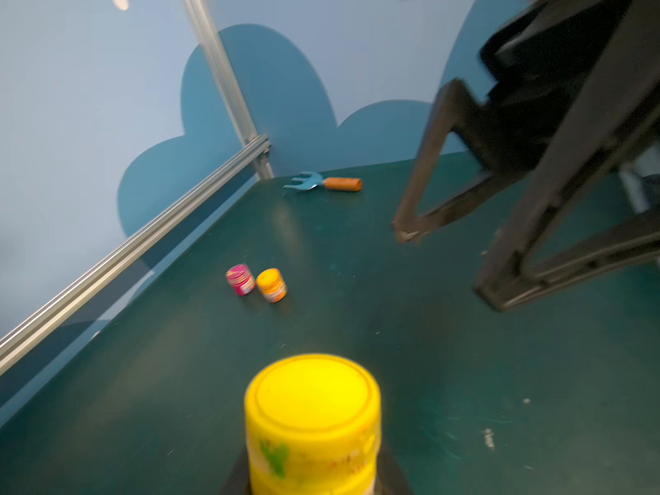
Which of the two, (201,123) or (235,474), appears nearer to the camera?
(235,474)

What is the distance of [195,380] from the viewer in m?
0.303

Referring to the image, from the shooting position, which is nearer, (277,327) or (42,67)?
(277,327)

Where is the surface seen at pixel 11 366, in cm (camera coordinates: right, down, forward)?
(-42.4, 14.7, 32.9)

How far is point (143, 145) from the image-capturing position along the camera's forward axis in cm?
51.3

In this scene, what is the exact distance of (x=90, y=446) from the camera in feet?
0.882

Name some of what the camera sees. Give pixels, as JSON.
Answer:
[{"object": "yellow paint jar", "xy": [309, 465]}]

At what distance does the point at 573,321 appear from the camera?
25.8cm

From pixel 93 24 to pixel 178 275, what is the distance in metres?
0.393

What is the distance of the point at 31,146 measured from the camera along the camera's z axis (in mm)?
379

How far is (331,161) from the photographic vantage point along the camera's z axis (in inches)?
27.28

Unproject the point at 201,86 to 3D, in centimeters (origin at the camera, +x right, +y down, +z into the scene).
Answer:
(-28.4, -32.7, 61.4)

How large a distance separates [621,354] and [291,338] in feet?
0.947

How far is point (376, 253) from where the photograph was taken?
0.396m

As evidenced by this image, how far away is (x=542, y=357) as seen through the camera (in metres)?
0.240

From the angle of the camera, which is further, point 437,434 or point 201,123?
point 201,123

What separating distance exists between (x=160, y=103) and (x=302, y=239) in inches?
15.06

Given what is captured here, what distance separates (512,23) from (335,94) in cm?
50.6
